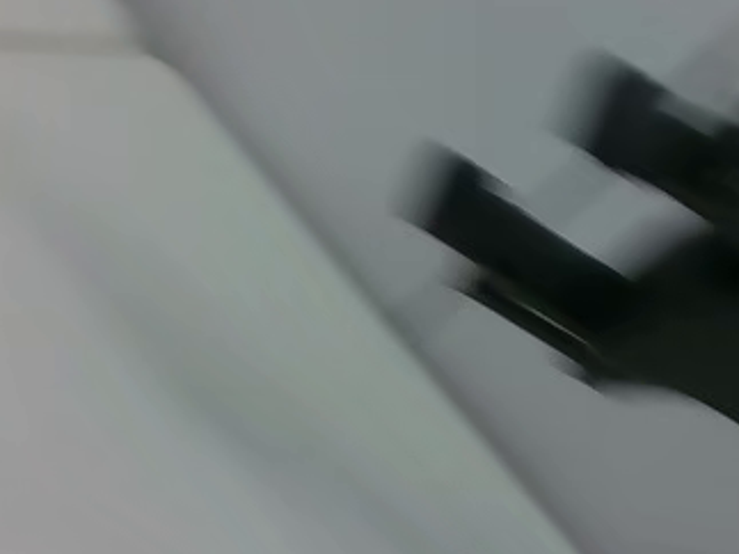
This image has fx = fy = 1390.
<question>What's the z-distance of the surface at (671,376) from the camera? Answer in mm.</question>
<answer>Its depth is about 393mm.</answer>
<question>Camera-to-surface at (101,319) range? Answer in mm.</question>
<answer>Roughly 499mm from the viewpoint.</answer>
<question>i need the depth for the surface at (209,81)
Answer in mm.</question>
<answer>It's roughly 719mm from the lens.</answer>
<question>which of the surface at (714,259) and the surface at (147,214) does the camera see from farther away</question>
<answer>the surface at (147,214)</answer>
<question>Estimate the distance between the camera and the surface at (90,76). Answer in mm.</question>
<answer>It's roughly 631mm from the lens.</answer>
<question>In this picture, how far from the camera is the surface at (271,278)? Answer in mm.</question>
<answer>Roughly 631mm.</answer>
